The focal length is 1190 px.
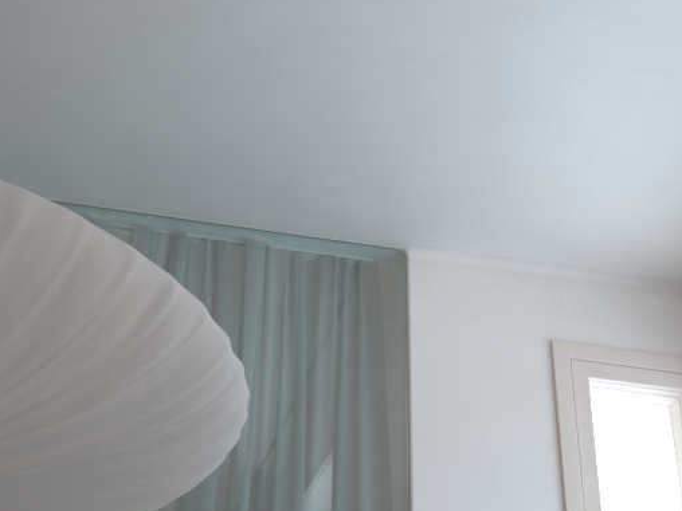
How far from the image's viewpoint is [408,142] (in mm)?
3316

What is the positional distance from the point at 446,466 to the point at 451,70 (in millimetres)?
1145

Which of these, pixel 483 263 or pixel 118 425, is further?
pixel 483 263

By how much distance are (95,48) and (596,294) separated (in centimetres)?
181

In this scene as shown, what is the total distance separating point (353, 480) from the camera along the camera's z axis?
336 cm

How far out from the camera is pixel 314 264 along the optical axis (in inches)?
145

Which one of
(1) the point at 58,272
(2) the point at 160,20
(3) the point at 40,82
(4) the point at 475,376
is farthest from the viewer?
(4) the point at 475,376

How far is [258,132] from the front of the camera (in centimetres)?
328

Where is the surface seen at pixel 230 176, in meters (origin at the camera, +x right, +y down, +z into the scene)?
(-0.33, -0.23, 3.46)

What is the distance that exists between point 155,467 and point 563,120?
5.62 feet

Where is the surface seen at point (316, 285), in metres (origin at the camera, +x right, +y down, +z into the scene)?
(-0.08, 0.09, 3.65)

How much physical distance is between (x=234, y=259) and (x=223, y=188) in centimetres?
24

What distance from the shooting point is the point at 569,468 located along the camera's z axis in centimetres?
352

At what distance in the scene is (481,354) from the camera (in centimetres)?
366

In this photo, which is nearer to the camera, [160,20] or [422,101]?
[160,20]

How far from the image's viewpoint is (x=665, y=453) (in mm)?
30984

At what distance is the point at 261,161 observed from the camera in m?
3.40

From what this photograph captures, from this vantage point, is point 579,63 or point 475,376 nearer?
point 579,63

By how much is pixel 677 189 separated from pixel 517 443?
862 mm

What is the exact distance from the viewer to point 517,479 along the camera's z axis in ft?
11.4

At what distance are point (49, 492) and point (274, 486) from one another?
140 cm

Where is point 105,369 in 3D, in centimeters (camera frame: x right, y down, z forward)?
(-34, 16, 167)

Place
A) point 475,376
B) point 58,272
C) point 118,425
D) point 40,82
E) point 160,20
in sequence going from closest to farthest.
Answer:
point 58,272 → point 118,425 → point 160,20 → point 40,82 → point 475,376
